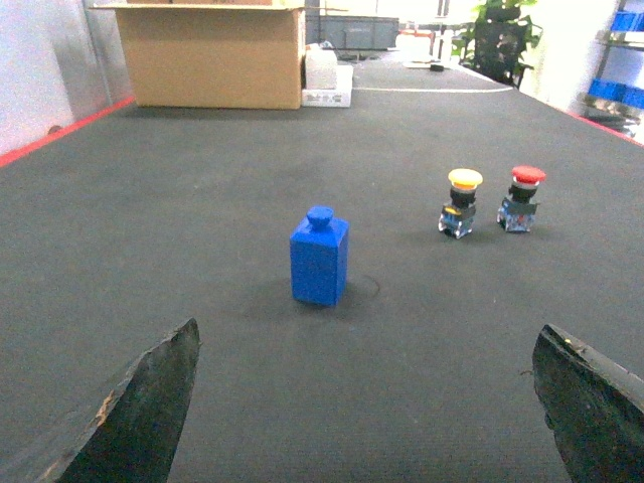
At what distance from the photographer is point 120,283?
429 mm

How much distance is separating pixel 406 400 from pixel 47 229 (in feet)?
1.64

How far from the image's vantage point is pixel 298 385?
31.9 centimetres

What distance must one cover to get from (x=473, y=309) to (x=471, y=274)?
5.9 cm

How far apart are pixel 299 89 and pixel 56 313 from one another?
900 millimetres

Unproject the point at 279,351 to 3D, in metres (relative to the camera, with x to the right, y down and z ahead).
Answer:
(-0.045, 0.086, 0.348)

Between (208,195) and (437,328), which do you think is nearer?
(437,328)

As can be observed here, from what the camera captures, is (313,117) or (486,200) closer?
(486,200)

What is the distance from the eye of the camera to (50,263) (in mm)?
461

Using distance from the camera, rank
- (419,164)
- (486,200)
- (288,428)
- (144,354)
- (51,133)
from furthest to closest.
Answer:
1. (51,133)
2. (419,164)
3. (486,200)
4. (288,428)
5. (144,354)

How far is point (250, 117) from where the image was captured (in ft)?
3.45

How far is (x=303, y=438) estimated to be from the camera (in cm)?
28.4

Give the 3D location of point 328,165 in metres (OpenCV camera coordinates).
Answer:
(-0.006, -0.158, 0.748)

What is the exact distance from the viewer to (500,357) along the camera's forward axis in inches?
13.65

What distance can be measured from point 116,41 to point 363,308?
1239 millimetres

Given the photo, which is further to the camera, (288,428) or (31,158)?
(31,158)

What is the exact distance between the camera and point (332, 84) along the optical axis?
1.16m

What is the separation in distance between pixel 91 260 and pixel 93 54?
895mm

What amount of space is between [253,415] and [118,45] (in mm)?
1305

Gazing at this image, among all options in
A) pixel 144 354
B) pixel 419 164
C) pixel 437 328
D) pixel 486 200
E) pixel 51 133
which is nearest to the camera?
pixel 144 354

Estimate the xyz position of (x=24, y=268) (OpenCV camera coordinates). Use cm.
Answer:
(-34.2, 1.9, 45.0)

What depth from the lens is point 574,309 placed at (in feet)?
1.31

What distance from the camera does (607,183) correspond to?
0.69m
